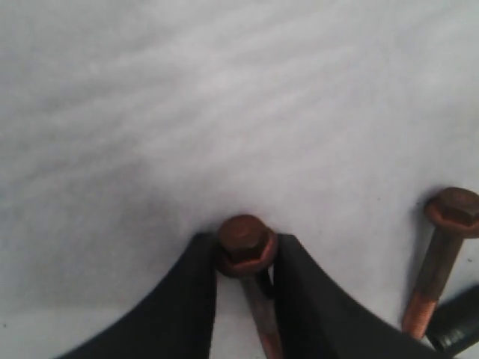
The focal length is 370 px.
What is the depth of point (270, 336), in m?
0.122
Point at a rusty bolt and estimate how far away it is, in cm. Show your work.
Location: (248, 243)
Endpoints: (247, 215), (247, 275)
Span in the image = 275 - 215 = 60 px
Real span ≈ 1.7 cm
Depth = focal length * real span / span in the image = 370 * 1.7 / 60 = 10.5 cm
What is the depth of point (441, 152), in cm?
11.9
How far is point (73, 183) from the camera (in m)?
0.097
